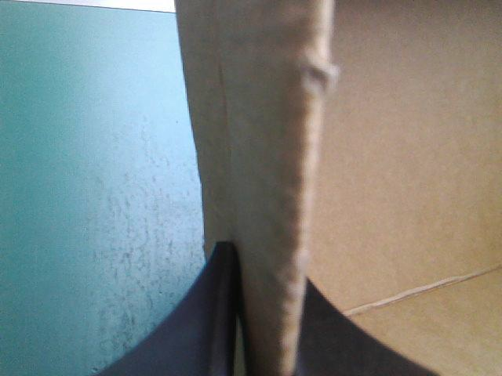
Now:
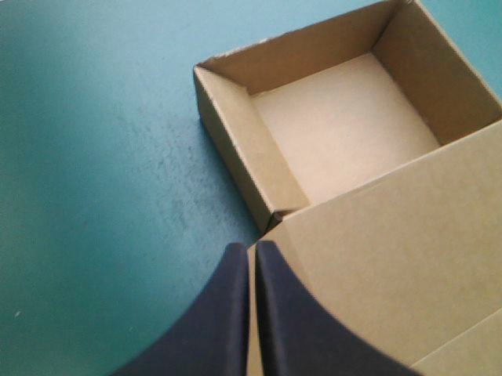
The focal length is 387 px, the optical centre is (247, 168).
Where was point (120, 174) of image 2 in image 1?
[67, 256]
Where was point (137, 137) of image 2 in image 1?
[108, 212]
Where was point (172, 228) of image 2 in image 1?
[110, 356]
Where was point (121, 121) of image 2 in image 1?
[95, 186]
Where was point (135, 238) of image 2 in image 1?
[54, 359]
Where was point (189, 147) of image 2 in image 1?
[169, 244]
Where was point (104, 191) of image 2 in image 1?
[37, 276]
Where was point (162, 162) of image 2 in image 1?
[128, 255]
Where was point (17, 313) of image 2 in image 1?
out of view
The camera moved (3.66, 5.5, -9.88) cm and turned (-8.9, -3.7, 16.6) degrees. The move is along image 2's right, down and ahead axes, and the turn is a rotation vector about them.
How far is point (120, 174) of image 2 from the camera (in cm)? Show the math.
Match in image 1: (67, 256)
Lens distortion: small
Without the rotation = (67, 256) rotated by (8.9, 3.7, -16.6) degrees = (123, 235)
Shift in y = 235 - 174 = 61 px
Pixels from centre = 235 - 168 = 67 px
Depth = (focal length · move down - pixels from centre · move ahead) / shift = (387 · 5.5 - 67 · (-9.88)) / 61 = (2128.5 - (-661.96)) / 61 = 2790.46 / 61 = 45.7 cm
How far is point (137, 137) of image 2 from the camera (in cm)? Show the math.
Match in image 1: (108, 212)
Lens distortion: small
Without the rotation = (108, 212) rotated by (8.9, 3.7, -16.6) degrees = (146, 185)
Shift in y = 185 - 137 = 48 px
Pixels from centre = 185 - 168 = 17 px
Depth = (focal length · move down - pixels from centre · move ahead) / shift = (387 · 5.5 - 17 · (-9.88)) / 48 = (2128.5 - (-167.96)) / 48 = 2296.46 / 48 = 47.8 cm
